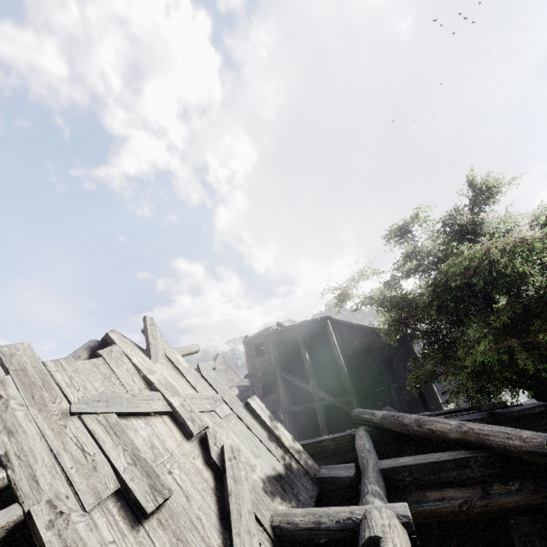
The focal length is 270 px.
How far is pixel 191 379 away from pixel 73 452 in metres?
2.33

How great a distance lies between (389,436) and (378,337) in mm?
14781

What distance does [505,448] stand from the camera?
4418 mm

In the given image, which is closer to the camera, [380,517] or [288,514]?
[380,517]

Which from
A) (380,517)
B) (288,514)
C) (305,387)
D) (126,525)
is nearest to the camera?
(126,525)

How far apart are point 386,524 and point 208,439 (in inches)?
101

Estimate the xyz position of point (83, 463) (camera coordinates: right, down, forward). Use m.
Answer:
(-2.12, 2.12, 3.05)

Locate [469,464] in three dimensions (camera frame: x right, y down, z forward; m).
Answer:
(3.30, 3.22, 4.61)

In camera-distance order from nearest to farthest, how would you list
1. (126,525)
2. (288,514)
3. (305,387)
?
(126,525) → (288,514) → (305,387)

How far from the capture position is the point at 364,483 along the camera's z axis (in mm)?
4348

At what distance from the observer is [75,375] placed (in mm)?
3963

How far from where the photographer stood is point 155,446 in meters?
3.76

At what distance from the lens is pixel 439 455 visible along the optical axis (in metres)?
4.89

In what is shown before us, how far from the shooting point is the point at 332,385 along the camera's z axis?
20625 millimetres

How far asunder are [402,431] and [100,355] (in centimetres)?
662

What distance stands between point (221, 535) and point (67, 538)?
1.65 metres

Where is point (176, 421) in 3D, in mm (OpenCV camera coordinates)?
(-1532, 2342, 4320)

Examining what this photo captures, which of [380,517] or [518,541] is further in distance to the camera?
[518,541]

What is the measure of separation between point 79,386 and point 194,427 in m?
1.75

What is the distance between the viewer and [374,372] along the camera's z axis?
791 inches

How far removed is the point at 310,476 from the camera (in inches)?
196

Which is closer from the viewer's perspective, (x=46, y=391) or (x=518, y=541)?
(x=46, y=391)

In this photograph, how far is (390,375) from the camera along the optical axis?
19.7 metres
